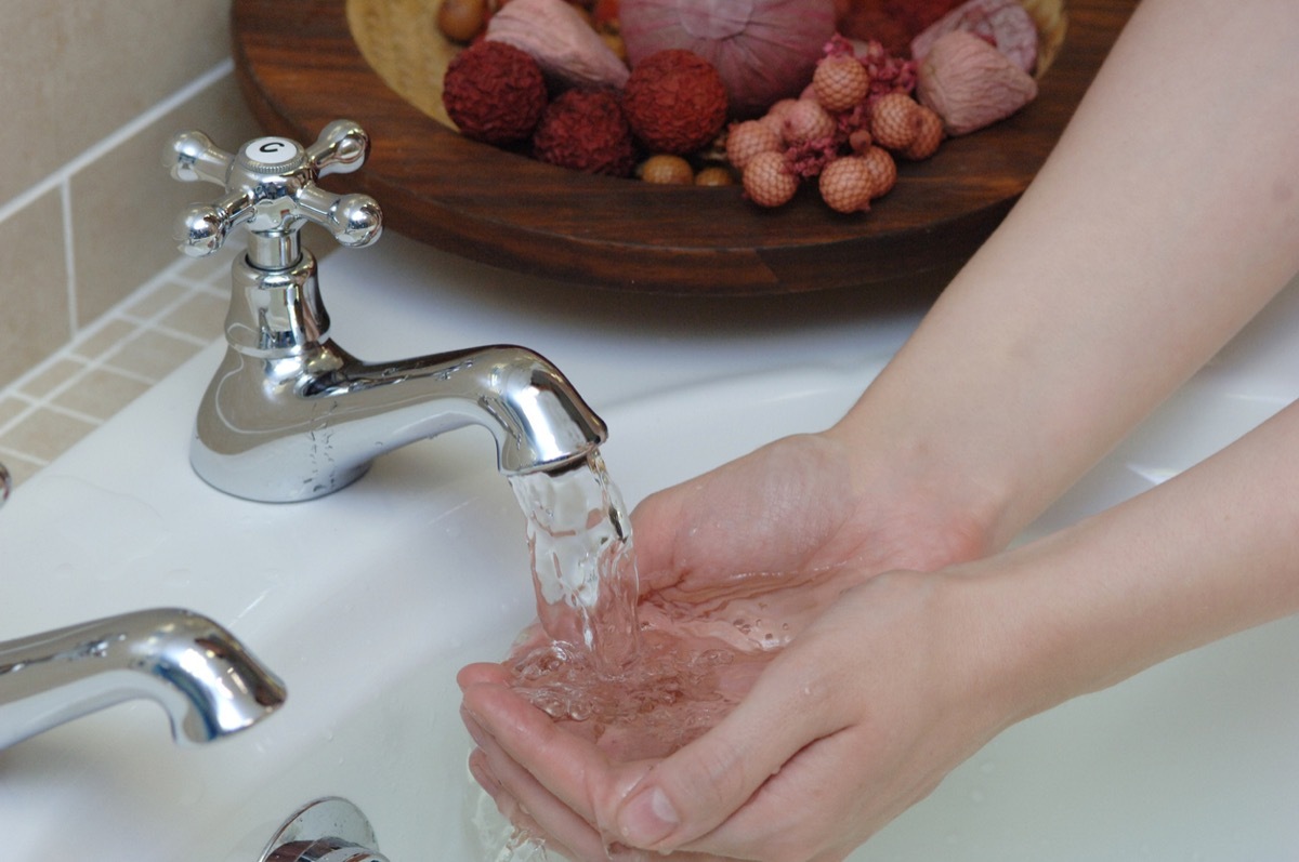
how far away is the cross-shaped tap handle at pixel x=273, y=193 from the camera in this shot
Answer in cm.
around 63.1 cm
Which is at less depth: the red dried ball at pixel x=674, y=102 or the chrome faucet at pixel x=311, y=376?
the chrome faucet
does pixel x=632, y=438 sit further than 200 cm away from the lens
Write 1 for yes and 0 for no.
0
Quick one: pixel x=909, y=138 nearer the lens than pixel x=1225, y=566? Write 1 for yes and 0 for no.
0
